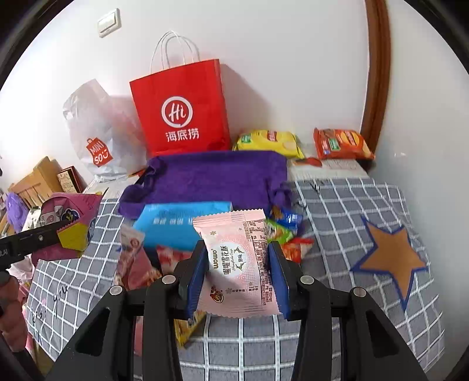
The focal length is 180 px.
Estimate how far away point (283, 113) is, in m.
0.487
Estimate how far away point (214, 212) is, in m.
0.256
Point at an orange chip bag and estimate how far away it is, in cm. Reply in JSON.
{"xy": [333, 143], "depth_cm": 44.9}
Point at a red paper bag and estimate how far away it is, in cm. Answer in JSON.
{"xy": [179, 102], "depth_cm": 37.3}
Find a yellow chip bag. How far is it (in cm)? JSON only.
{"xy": [279, 142], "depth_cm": 46.3}
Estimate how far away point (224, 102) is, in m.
0.422
